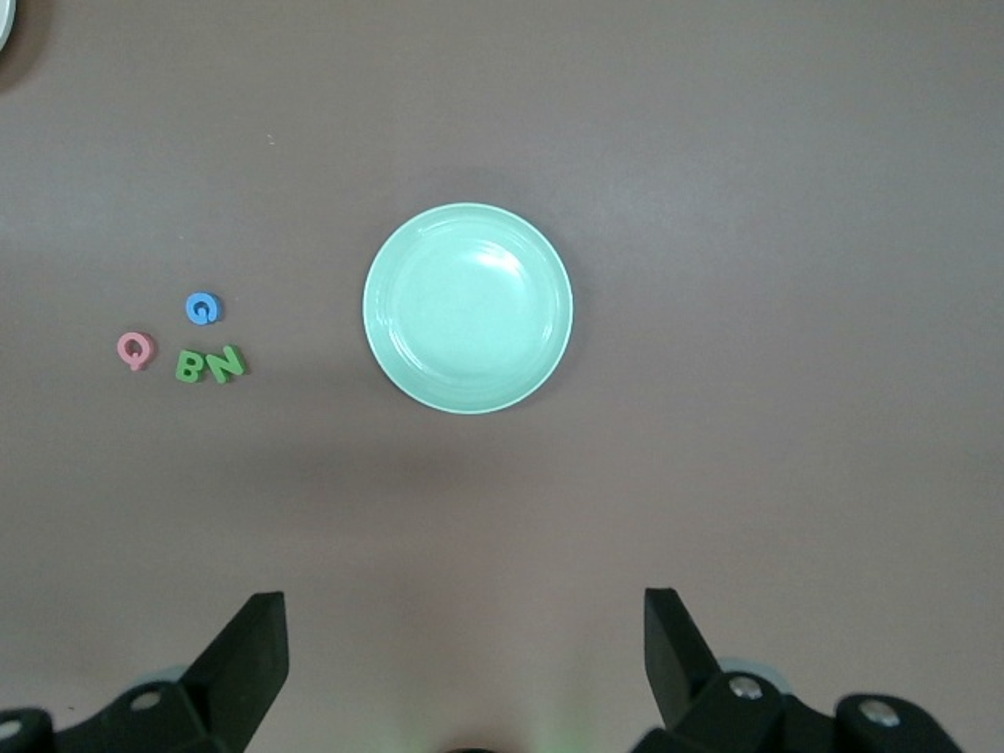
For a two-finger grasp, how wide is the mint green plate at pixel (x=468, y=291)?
Somewhere near 0.198 m.

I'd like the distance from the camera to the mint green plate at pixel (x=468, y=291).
I'd estimate 0.592 m.

